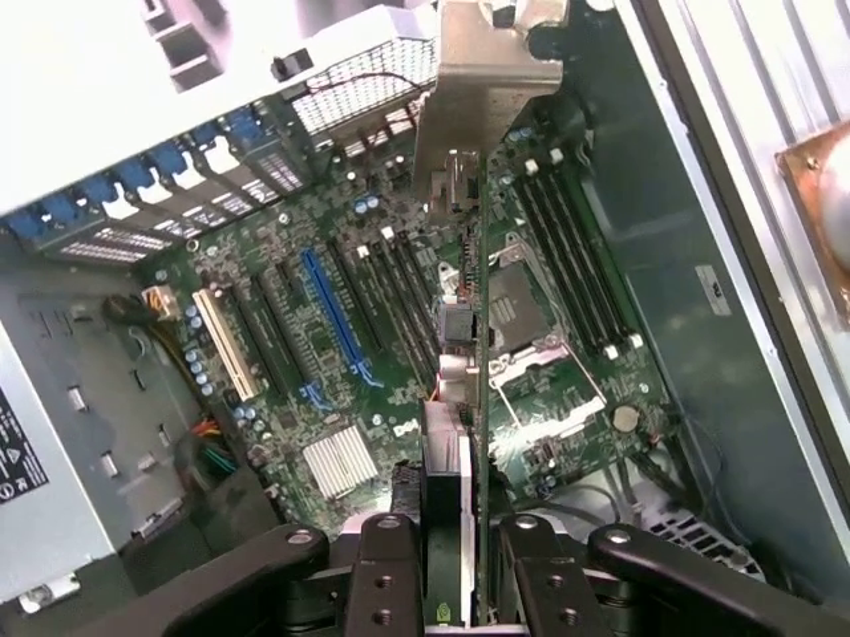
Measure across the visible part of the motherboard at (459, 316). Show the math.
Physical span ≈ 30.6 cm
Edges: (237, 426), (605, 244)
Apparent span = sqrt((605 - 237)^2 + (426 - 244)^2) = 411 px
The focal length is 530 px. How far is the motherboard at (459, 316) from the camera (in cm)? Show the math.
Depth = focal length * physical span / apparent span = 530 * 30.6 / 411 = 39.5 cm
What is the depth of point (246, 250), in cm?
38.8
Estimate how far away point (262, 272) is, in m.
0.388
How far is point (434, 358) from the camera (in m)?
0.392
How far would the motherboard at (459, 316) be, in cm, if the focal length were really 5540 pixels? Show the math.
Depth = focal length * physical span / apparent span = 5540 * 30.6 / 411 = 412.5 cm
